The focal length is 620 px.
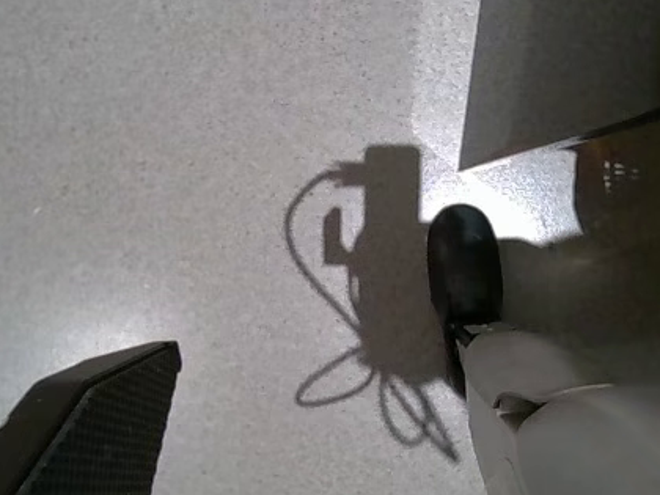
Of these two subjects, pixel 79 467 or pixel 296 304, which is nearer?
pixel 79 467

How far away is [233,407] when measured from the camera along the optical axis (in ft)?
2.115

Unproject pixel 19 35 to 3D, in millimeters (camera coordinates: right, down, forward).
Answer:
(-320, -218, 677)

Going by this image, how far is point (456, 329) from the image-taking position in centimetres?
56.8

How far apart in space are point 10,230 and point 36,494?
689 mm

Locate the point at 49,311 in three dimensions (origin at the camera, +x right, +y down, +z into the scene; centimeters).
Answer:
(-30.1, 7.0, 67.9)

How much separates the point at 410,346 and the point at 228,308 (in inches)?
7.55

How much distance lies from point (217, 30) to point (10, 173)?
0.270 meters

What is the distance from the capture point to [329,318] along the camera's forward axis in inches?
24.59

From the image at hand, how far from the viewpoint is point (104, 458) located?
8.5 cm

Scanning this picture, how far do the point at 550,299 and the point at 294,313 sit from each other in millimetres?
256

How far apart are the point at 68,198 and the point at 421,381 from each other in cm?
41.5

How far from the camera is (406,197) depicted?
606 millimetres

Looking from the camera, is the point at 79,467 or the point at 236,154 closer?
the point at 79,467

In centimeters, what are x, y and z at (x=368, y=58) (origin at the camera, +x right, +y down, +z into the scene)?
(3.9, -18.1, 61.3)

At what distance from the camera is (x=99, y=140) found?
0.664 m

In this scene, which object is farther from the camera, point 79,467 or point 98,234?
point 98,234

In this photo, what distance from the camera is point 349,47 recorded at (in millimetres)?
616

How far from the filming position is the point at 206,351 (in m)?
0.649

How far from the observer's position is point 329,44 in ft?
2.033

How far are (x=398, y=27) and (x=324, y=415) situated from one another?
1.278 ft
